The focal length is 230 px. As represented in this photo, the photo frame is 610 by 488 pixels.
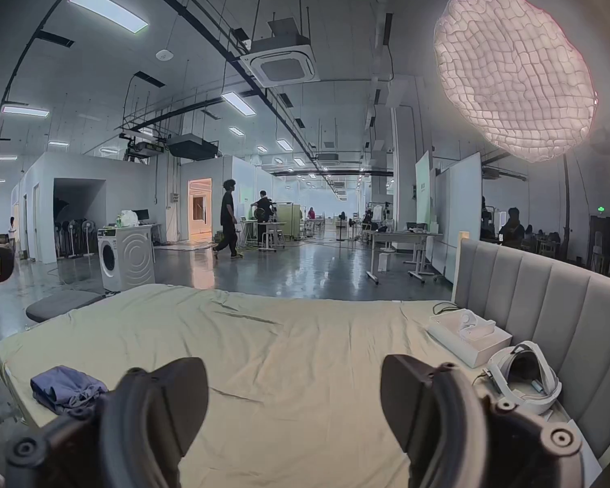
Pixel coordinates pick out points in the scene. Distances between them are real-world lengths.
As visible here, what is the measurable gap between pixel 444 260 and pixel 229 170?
261.97 inches

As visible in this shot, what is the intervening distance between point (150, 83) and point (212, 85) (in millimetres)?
1772

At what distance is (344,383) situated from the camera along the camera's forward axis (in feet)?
1.761

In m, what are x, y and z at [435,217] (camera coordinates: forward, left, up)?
(3.595, -2.254, 0.477)

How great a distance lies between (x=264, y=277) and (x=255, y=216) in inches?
146.41

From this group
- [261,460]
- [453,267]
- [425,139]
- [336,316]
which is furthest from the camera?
[425,139]

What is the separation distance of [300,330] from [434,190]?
3.926 metres

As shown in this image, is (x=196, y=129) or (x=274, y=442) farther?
(x=196, y=129)

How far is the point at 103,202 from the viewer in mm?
5111

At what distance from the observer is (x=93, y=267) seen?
3721 millimetres

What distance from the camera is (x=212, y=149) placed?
7.033 metres

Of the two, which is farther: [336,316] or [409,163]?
[409,163]

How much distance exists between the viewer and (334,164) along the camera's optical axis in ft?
25.138

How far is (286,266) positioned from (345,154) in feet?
17.085

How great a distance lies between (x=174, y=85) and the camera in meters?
4.530

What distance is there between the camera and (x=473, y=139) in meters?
5.617

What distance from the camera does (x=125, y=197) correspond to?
19.178 feet

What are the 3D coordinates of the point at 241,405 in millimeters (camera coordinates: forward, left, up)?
(440, 145, -377)

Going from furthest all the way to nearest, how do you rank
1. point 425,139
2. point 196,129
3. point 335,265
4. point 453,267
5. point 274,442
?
1. point 196,129
2. point 425,139
3. point 335,265
4. point 453,267
5. point 274,442

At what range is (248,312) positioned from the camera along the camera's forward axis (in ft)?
3.283

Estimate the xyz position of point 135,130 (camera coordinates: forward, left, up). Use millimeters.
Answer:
(4893, 4726, 3355)

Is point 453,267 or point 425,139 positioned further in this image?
point 425,139

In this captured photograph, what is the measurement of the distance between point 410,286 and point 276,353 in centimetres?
282.5
